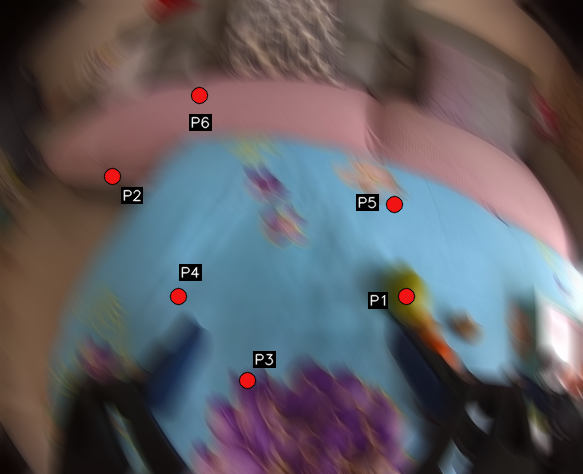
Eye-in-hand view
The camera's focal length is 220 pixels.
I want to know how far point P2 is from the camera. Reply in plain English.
The camera sees point P2 at a depth of 0.51 m.

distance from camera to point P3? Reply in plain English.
The depth at point P3 is 0.15 m.

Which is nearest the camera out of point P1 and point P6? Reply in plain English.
Of point P1 and point P6, the shallower in depth is point P1.

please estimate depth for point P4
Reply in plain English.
As far as I can tell, point P4 is 0.18 m from the camera.

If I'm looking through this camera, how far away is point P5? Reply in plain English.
The distance between the lens and point P5 is 0.25 m.

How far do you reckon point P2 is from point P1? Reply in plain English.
Going straight from point P2 to point P1 covers 0.83 m.

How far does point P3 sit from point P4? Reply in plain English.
The actual distance between point P4 and point P3 is close to 0.09 m.

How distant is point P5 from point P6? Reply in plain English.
Between point P6 and point P5, the distance is 0.58 m.

